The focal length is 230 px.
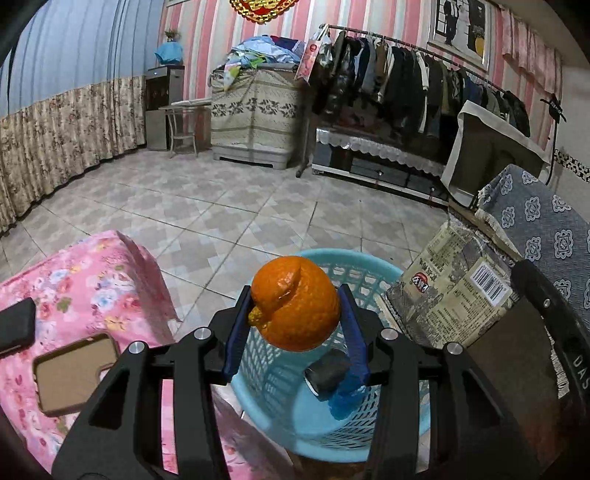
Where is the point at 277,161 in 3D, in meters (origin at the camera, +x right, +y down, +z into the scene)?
(-0.147, -0.629, 1.880)

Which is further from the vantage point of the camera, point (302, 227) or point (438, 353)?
point (302, 227)

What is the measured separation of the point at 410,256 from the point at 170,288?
3.910ft

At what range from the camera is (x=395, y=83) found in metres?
1.24

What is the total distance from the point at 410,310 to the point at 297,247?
937 mm

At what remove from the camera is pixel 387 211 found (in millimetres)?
1556

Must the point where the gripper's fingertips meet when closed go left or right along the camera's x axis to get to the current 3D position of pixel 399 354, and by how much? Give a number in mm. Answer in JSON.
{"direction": "right", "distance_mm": 34}

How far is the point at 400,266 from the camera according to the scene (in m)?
1.07

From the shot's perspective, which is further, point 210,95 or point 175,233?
point 210,95

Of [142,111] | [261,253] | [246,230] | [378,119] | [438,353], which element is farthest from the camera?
[142,111]

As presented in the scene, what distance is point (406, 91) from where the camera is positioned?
4.097 feet

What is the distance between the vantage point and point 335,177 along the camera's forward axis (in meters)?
1.94

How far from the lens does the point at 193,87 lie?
2.01 meters

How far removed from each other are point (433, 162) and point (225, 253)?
1.72m

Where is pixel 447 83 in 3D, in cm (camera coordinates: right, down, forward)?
(115.5, -114.6, 114.2)

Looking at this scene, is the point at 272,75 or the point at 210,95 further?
the point at 210,95

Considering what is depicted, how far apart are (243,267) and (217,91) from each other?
5.200 ft

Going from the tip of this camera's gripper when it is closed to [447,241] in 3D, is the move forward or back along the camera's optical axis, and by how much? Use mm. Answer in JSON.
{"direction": "forward", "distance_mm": 22}

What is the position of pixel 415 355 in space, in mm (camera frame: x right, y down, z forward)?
(40, 40, 60)

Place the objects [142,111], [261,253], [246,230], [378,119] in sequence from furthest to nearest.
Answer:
[142,111] → [378,119] → [246,230] → [261,253]

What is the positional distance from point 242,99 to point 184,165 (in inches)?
30.44

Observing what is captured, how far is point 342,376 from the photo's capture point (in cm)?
30.1

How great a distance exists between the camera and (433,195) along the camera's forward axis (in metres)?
1.75

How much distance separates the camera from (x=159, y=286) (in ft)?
1.52

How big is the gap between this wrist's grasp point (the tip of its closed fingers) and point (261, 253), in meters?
0.91

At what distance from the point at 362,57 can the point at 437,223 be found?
1380mm

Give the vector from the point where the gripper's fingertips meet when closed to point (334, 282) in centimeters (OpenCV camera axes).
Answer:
(5.6, 3.2, 18.5)
